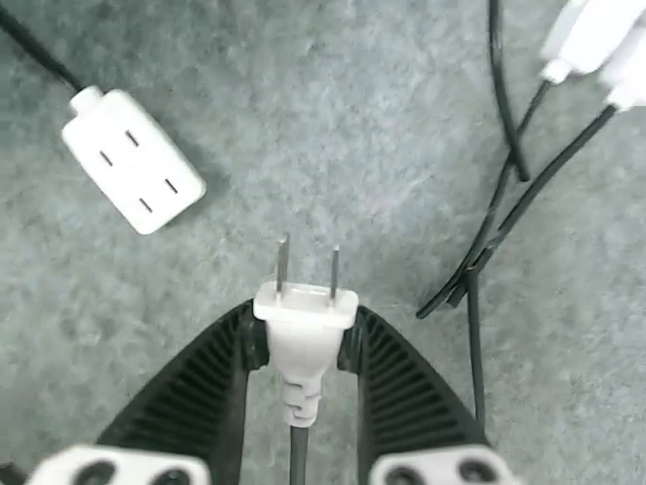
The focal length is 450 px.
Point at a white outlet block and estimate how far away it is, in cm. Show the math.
Location: (131, 162)
Edge pixels: (77, 94), (176, 214)
Span in the image = √((176 − 77)² + (214 − 94)²) = 156 px
Actual span ≈ 5.7 cm
Depth = focal length × actual span / span in the image = 450 × 5.7 / 156 = 16.4 cm
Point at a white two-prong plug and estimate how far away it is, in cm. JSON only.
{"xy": [303, 303], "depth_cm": 12.0}
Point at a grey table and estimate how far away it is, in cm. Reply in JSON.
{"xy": [333, 131], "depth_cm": 20.3}
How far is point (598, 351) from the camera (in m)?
0.259
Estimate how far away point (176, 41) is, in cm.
18.3
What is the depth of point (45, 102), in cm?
17.9
